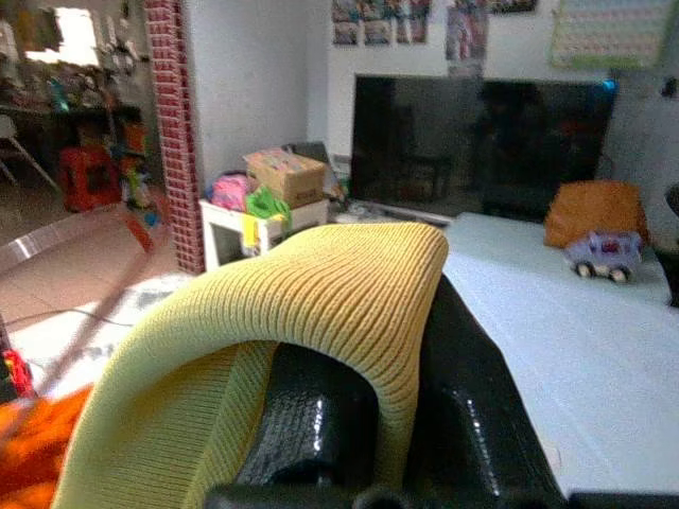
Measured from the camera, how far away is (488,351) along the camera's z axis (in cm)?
6.9

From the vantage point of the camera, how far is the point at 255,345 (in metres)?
0.076

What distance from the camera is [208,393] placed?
0.084 metres

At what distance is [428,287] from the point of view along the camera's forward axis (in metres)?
0.071

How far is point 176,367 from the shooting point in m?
0.079

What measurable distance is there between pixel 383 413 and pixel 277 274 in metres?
0.025

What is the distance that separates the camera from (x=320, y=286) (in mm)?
62

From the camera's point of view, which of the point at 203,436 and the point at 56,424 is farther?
the point at 56,424

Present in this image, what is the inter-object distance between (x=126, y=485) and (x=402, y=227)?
8.0 centimetres

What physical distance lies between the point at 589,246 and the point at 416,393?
4.704 ft

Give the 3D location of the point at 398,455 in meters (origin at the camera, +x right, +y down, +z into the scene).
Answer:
(0.009, 0.029, 0.062)

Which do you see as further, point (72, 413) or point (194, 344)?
point (72, 413)

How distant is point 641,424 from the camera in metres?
0.397

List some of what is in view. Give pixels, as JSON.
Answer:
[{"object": "dark television", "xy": [477, 144]}]

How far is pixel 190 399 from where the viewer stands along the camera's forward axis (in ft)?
0.278

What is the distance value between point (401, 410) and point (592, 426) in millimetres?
422

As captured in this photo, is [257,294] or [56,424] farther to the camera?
[56,424]

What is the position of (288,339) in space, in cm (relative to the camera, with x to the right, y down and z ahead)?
(-0.7, 1.3, 6.2)
